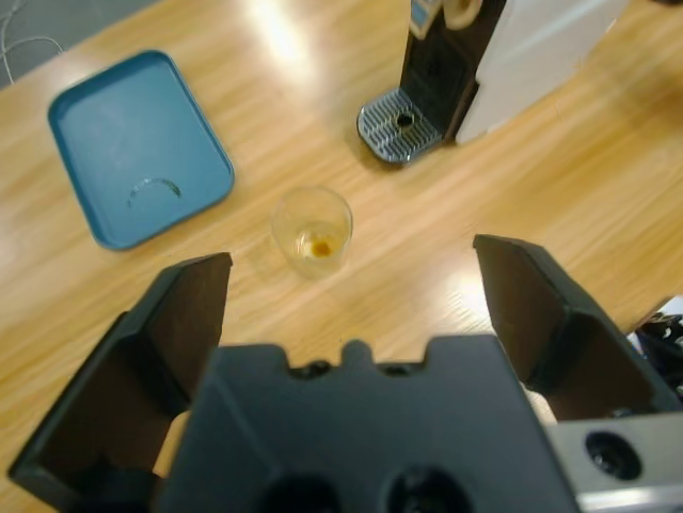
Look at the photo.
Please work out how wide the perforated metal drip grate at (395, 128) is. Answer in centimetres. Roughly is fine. About 7 cm.
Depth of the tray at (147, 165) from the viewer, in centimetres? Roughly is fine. Close to 37 cm.
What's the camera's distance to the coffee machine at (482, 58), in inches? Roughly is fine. Maybe 10 in.
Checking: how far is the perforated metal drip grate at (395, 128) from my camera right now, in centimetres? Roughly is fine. The depth is 36 cm.
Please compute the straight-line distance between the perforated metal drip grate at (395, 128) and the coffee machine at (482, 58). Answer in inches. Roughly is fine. I'd say 5 in.
